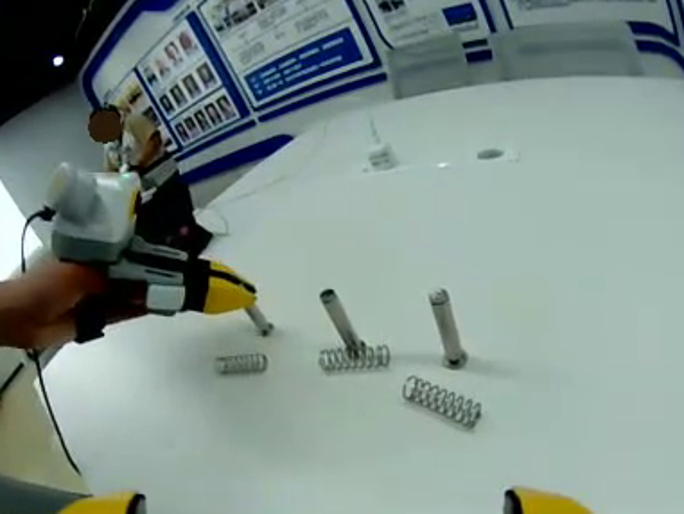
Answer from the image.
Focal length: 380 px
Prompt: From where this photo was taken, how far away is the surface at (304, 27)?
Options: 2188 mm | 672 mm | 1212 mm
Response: 2188 mm

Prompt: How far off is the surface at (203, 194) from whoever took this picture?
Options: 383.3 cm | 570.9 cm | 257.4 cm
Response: 383.3 cm

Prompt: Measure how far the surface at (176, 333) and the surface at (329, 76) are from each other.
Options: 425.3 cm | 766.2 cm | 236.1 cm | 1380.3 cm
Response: 236.1 cm

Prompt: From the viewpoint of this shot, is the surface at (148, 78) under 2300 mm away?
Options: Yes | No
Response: No

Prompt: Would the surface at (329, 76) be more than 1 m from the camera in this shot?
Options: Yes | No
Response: Yes

